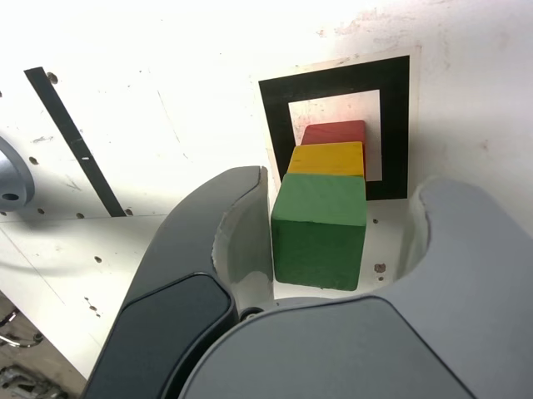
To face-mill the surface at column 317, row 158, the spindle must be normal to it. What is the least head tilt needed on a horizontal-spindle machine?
3 deg
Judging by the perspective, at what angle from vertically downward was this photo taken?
37 deg
